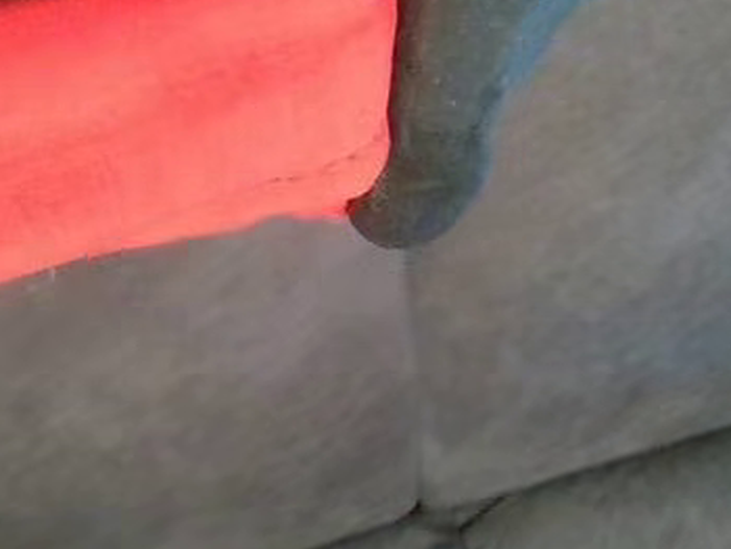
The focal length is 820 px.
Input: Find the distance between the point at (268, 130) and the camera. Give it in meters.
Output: approximately 0.064 m
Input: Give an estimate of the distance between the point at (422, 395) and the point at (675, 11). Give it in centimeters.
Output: approximately 30.9 cm
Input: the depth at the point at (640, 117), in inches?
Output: approximately 18.7 in
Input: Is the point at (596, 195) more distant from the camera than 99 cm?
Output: no
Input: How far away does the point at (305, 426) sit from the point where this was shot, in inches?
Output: approximately 23.1 in
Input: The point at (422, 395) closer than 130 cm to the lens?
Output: yes
